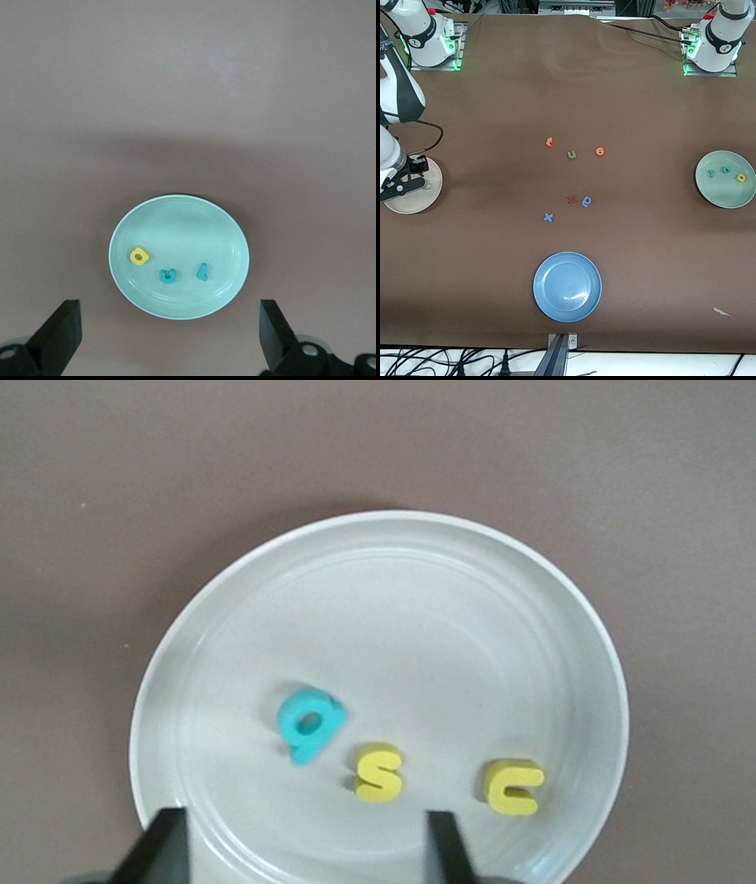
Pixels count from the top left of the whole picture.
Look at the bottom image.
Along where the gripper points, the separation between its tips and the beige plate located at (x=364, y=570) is 0.09 m.
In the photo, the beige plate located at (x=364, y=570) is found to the right of the gripper.
